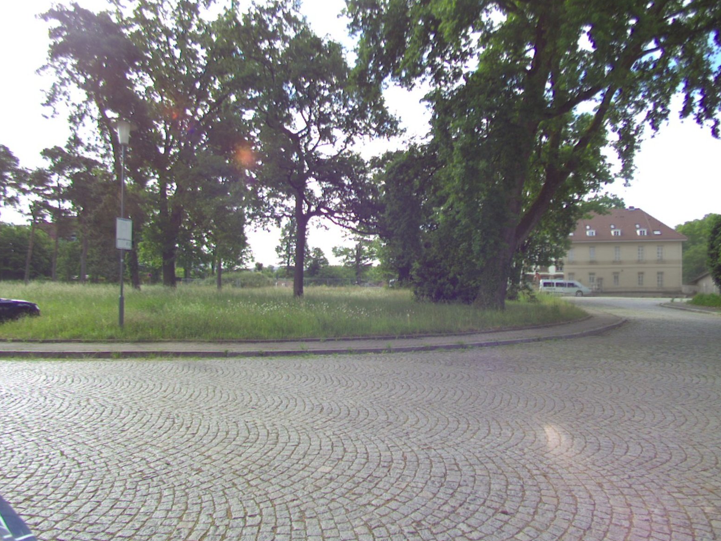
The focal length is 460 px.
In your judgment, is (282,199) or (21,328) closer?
(21,328)

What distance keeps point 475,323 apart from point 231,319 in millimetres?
7612

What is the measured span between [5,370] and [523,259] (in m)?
20.9

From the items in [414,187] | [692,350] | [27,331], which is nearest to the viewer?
[692,350]

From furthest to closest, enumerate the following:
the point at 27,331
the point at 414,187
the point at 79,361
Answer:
the point at 414,187
the point at 27,331
the point at 79,361

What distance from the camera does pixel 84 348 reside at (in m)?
10.1

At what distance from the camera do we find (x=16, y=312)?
45.0 ft

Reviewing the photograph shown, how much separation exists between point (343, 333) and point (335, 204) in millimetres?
21414

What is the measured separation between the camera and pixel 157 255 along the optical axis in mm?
40093

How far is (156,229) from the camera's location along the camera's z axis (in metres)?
37.9

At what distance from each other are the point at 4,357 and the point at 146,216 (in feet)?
94.6

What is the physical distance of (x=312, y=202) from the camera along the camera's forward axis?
32.3m

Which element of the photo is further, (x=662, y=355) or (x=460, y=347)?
(x=460, y=347)

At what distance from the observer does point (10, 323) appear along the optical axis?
12131 mm

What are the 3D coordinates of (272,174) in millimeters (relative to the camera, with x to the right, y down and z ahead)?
(-4717, -5057, 24763)

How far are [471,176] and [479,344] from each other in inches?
171

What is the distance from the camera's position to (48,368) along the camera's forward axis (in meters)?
7.74

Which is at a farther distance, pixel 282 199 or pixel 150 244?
pixel 150 244

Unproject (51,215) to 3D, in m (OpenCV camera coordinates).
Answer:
(-52.16, -9.02, 77.11)

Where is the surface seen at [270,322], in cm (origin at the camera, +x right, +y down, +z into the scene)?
(-238, 134, 1215)

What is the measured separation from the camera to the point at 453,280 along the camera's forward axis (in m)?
28.2

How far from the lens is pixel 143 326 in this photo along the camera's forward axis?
11.6 metres

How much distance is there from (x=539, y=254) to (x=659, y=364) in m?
36.5
